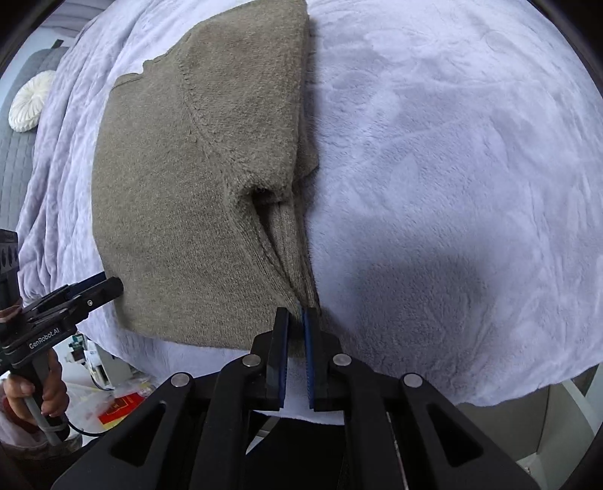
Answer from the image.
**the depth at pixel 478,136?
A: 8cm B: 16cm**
A

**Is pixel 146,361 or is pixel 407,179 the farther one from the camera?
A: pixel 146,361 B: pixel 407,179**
A

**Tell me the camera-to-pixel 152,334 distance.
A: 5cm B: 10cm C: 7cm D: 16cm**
D

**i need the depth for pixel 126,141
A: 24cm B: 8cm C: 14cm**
C

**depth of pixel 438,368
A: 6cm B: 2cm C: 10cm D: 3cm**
C

